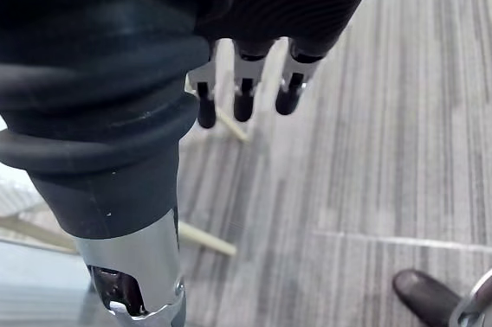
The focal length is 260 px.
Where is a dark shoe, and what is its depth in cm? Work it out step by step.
Pixel: (425, 295)
Endpoints: (421, 320), (446, 286)
Apparent size = sqrt((446 - 421)**2 + (320 - 286)**2) = 42 px
Real size ~ 7.1 cm
Depth = focal length * real size / apparent size = 260 * 7.1 / 42 = 44.0 cm
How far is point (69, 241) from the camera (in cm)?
64.7
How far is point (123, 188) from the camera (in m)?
0.056
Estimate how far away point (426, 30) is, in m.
0.652
